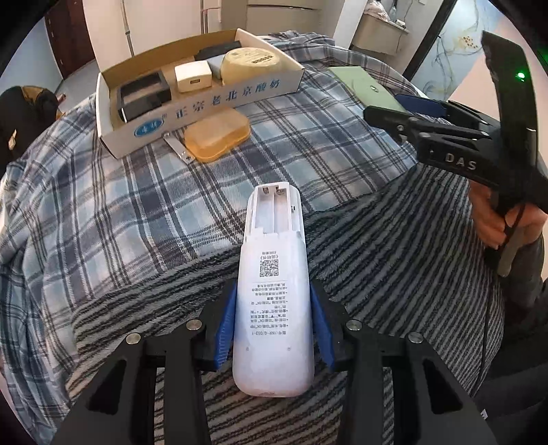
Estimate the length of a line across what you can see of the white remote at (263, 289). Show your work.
Physical span ≈ 4.0 cm
Opposite edges: (237, 289), (309, 289)
Span in pixels = 309 - 237 = 72 px
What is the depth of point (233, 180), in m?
0.171
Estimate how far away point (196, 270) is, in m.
0.128
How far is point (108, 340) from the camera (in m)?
0.095
